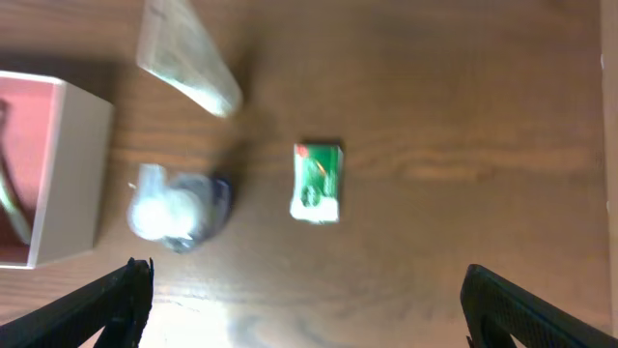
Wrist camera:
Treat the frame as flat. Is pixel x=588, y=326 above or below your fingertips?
below
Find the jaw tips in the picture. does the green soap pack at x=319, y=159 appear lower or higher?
higher
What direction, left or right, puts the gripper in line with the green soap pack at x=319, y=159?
right
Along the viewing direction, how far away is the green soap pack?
38 centimetres
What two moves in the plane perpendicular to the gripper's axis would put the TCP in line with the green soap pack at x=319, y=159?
right: 1 centimetre, down: 7 centimetres
